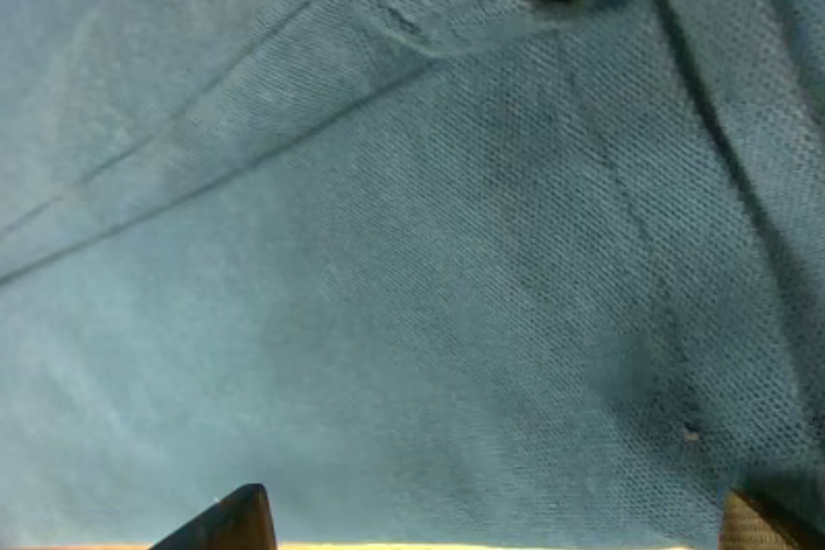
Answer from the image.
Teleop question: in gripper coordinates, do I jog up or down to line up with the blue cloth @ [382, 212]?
up

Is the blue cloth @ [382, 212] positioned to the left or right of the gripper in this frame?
left

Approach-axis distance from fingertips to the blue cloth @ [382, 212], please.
2 in

